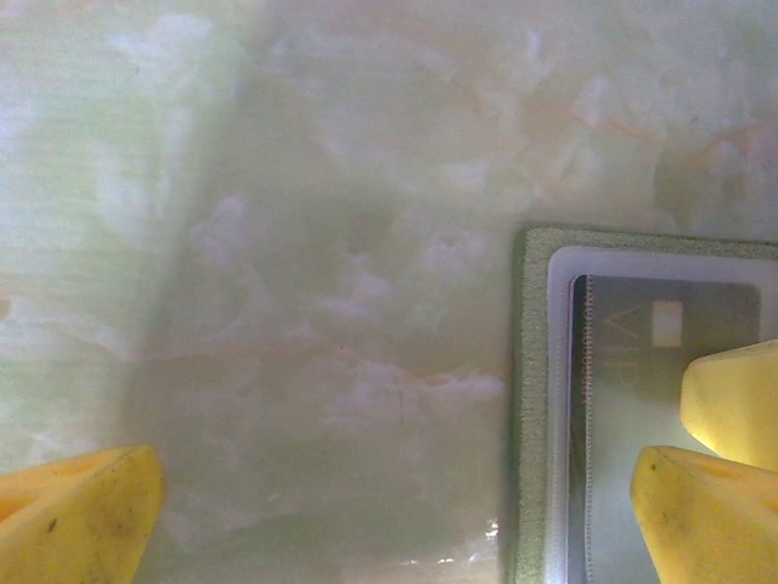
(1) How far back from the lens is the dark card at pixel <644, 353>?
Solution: 11.9 cm
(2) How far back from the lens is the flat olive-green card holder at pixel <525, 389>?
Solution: 11.2 cm
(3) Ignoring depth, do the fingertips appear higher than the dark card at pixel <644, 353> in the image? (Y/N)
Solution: N
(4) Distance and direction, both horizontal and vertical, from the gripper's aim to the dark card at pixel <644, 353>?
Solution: right by 6.2 cm, then up by 0.1 cm
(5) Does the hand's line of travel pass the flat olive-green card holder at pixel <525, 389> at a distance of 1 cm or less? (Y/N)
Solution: N
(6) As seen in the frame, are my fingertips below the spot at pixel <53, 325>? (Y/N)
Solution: Y
